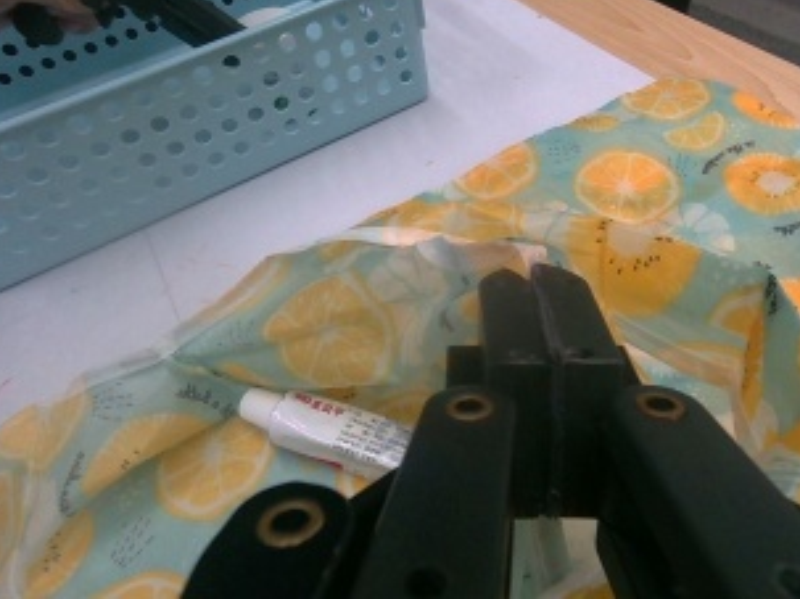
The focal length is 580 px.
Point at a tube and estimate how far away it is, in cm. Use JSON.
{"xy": [328, 428], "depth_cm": 20.7}
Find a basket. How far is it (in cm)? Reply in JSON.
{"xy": [186, 85], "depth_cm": 27.5}
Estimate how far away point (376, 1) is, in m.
0.297
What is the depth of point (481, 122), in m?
0.345
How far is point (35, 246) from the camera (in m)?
0.292
